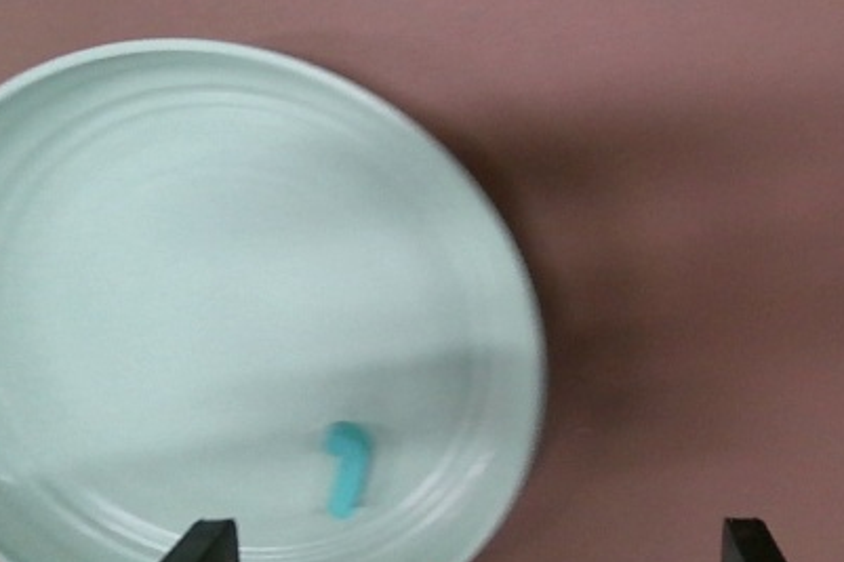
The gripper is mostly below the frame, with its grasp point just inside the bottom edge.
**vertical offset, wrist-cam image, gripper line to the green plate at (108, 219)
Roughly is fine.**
6 centimeters up

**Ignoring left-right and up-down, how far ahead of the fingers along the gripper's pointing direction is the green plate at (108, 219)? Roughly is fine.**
9 centimeters

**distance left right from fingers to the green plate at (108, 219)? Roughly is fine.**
12 centimeters left

